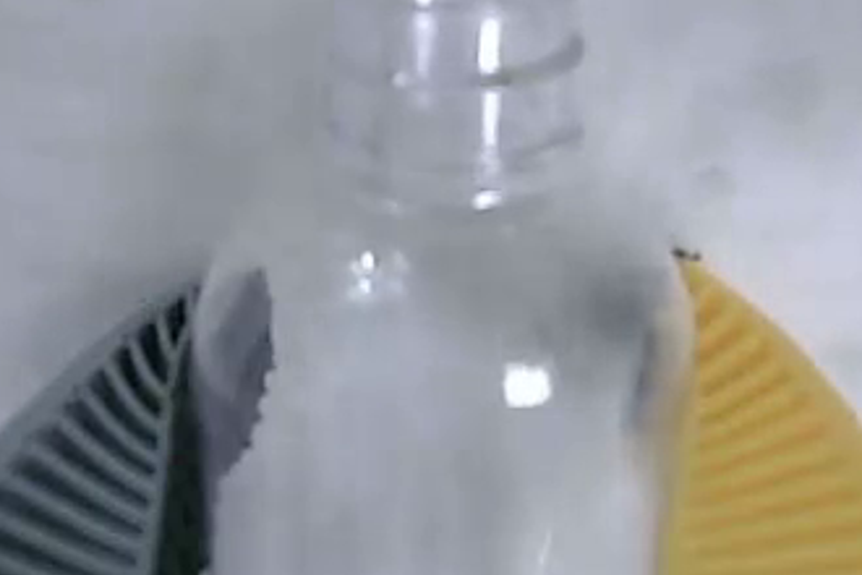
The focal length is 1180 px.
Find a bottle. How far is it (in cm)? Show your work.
Position in the image: (440, 348)
Opposite edges: (194, 347), (688, 347)
Apparent span = 688 - 194 = 494 px
Real span ≈ 5.5 cm
Distance from the camera = focal length × real span / apparent span = 1180 × 5.5 / 494 = 13.1 cm
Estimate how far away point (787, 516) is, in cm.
10.8
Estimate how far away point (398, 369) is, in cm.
12.7
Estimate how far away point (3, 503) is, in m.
0.109
